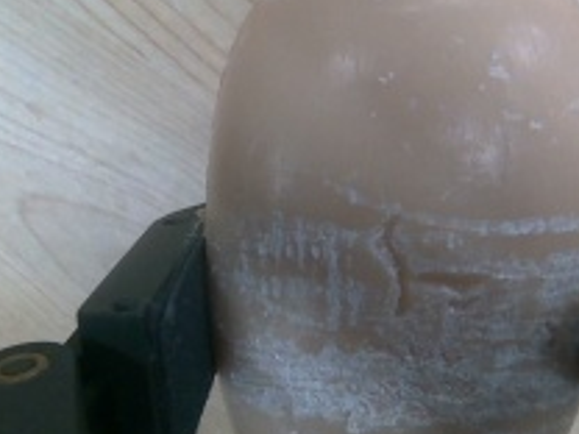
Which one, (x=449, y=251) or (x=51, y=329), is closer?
(x=449, y=251)

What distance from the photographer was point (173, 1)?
11.9cm

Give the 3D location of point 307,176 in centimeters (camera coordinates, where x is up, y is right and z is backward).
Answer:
(0.4, 0.2, -6.5)

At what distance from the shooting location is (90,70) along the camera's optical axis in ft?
0.417

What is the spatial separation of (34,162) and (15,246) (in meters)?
0.022

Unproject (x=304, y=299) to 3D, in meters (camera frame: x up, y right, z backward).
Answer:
(-0.009, 0.002, -0.068)

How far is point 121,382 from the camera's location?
0.068m

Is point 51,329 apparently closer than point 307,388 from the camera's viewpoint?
No

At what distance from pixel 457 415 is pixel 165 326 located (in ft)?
0.115

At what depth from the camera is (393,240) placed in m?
0.063

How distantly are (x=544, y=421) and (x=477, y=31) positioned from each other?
0.155 feet

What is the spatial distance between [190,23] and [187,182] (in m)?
0.033

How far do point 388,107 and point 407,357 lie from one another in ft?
0.092

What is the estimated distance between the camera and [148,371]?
67mm

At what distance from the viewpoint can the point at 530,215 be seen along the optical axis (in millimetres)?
61

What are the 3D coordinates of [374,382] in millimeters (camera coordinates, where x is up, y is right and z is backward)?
(-19, 10, -69)

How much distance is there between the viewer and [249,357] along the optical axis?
2.94 inches

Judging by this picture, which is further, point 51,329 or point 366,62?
point 51,329

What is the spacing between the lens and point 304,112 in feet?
0.212

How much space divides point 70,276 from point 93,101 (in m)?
0.043

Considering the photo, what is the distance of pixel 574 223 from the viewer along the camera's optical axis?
6.3 centimetres
